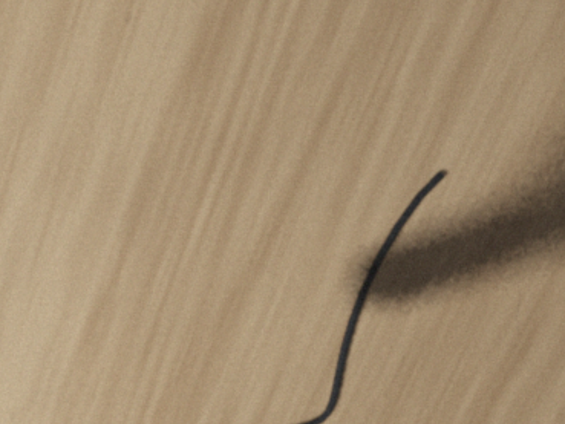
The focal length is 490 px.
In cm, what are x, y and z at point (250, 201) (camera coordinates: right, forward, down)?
(-1.3, 19.5, -0.4)

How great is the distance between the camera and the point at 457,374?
21.5cm

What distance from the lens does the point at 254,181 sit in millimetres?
194

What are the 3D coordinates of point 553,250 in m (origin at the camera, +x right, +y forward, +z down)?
(0.108, 0.216, 0.016)

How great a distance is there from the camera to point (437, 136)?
20.4cm

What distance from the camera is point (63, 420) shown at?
19.1cm

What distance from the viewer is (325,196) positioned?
0.20 m

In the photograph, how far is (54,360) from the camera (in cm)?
18.8

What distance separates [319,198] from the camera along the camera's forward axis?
199mm

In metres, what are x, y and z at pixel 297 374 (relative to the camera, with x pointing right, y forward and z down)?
(0.006, 0.205, 0.068)

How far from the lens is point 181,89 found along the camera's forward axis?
187 mm

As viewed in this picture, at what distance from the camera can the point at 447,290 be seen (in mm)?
211
